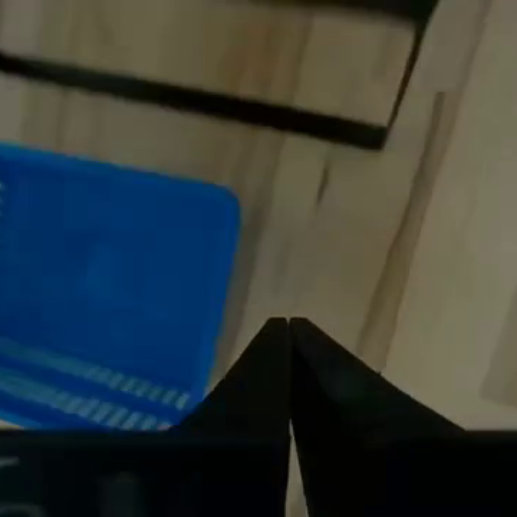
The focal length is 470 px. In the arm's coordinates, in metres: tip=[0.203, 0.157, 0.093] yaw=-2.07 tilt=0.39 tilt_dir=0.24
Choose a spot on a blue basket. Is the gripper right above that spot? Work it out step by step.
Blue basket: pixel (55, 270)
Where the gripper would land: (338, 288)
Error right in the image: about -0.147 m
Error up in the image: about 0.006 m
Image right, in the arm's axes = (cos(yaw), sin(yaw)) = (cos(-2.07), sin(-2.07)) = (-0.479, -0.878)
Image up, in the arm's axes = (-sin(yaw), cos(yaw)) = (0.878, -0.479)
Move = error right * image right + error up * image up = -0.147 * (-0.479, -0.878) + 0.006 * (0.878, -0.479) = (0.076, 0.126) m
Target = tip + move = (0.203, 0.157) + (0.076, 0.126) = (0.279, 0.283) m
Length of the move = sqrt(0.076^2 + 0.126^2) = 0.147 m
Lined up (within 0.02 m)? 0.147 >= 0.02, so no
